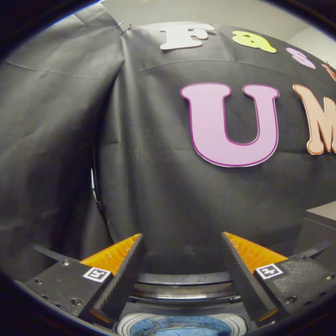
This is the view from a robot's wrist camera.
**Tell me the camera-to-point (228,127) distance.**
39.0 cm

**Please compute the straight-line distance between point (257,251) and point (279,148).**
39.6 cm

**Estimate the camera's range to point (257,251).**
8.8 cm

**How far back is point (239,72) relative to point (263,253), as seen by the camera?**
31.9 cm

